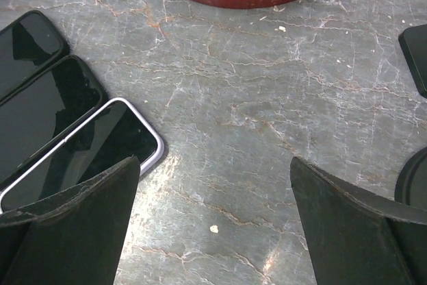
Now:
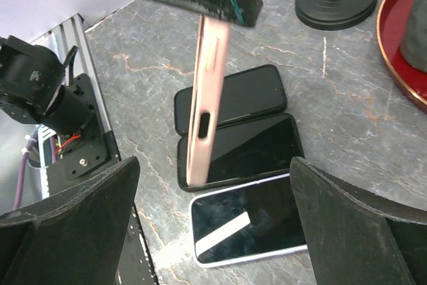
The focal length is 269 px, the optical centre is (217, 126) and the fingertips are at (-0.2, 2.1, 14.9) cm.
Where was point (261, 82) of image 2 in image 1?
[30, 33]
